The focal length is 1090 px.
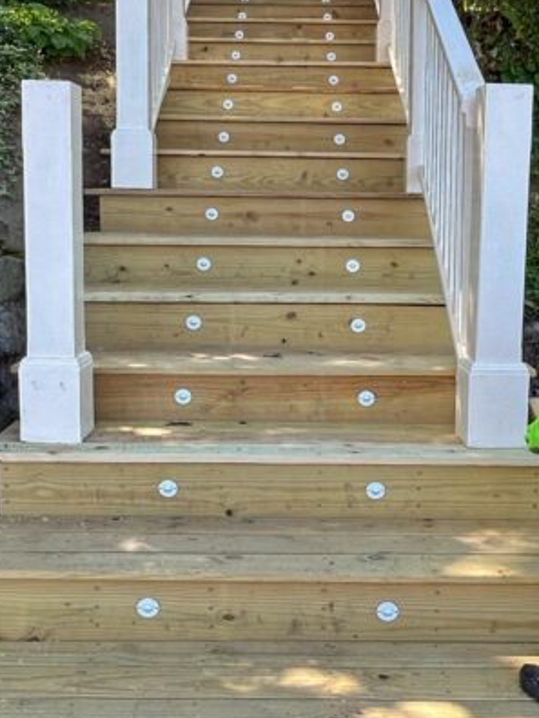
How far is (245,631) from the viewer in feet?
9.10

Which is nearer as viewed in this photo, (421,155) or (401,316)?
(401,316)

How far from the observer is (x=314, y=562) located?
2.81 metres

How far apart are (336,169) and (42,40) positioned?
5.25 feet

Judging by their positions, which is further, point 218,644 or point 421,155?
point 421,155

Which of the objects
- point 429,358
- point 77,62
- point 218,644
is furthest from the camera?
point 77,62

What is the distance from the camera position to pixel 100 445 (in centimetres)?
327

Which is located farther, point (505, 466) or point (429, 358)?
point (429, 358)

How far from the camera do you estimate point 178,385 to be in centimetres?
363

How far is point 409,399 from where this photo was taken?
3626 mm

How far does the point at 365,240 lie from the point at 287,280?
0.35 m

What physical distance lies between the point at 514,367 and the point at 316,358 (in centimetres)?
75

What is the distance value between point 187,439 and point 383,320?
0.98 m

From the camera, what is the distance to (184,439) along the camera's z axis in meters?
3.35

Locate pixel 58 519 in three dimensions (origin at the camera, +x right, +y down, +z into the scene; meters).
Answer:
(-0.61, 0.46, 3.12)

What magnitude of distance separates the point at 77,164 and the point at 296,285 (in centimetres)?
117

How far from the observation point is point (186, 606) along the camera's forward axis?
2.76m

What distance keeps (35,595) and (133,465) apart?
57cm

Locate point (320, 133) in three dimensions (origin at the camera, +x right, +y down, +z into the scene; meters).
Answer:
(0.24, -1.05, 5.29)

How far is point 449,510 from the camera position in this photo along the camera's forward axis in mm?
3177

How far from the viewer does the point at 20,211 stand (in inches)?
162

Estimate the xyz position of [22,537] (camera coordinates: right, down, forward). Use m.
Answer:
(-0.68, 0.49, 2.95)

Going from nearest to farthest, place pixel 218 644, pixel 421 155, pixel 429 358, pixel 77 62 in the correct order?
pixel 218 644 < pixel 429 358 < pixel 421 155 < pixel 77 62
